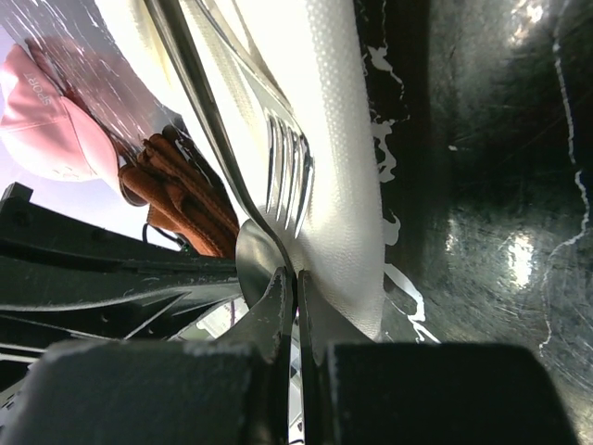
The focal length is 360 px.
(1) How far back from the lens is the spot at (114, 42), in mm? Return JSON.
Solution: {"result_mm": 199}
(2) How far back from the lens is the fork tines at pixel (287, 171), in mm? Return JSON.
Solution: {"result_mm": 117}
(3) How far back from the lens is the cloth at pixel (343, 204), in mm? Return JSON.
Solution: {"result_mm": 98}
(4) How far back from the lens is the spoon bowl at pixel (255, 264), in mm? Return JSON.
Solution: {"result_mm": 158}
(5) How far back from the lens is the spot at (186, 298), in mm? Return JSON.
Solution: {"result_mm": 195}
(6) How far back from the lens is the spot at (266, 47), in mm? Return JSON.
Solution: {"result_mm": 82}
